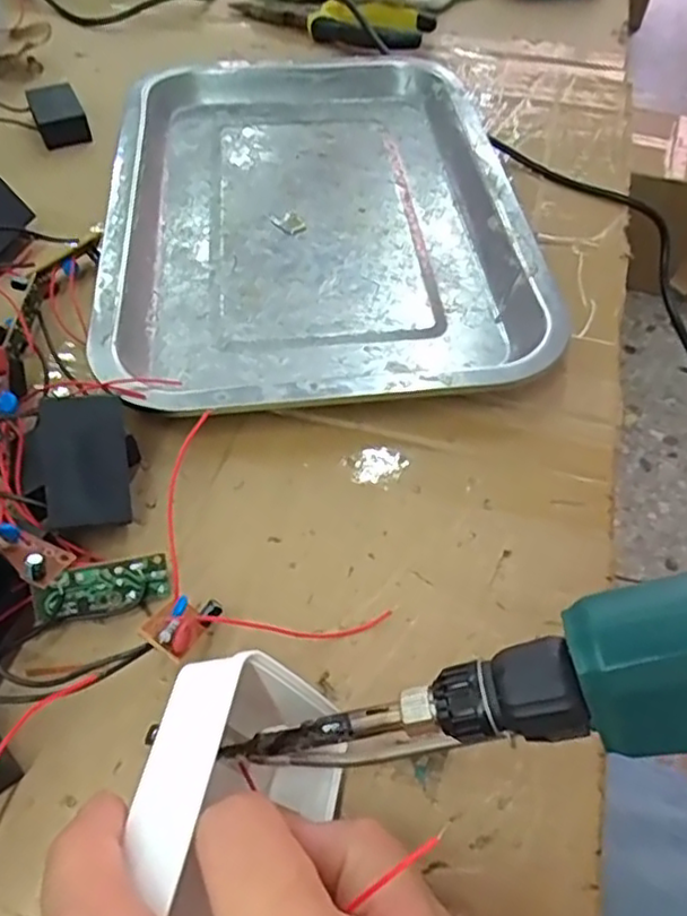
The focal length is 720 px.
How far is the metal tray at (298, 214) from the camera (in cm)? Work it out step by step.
Edges: (90, 318), (569, 321)
Real size ≈ 26.1 cm
Size in the image = √((569 - 90)² + (321 - 318)²) = 479 px
Depth = focal length × real size / size in the image = 720 × 26.1 / 479 = 39.2 cm
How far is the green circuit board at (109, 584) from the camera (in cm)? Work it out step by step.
Edges: (33, 601), (169, 579)
Real size ≈ 4.8 cm
Size in the image = √((169 - 33)² + (601 - 579)²) = 138 px
Depth = focal length × real size / size in the image = 720 × 4.8 / 138 = 25.0 cm
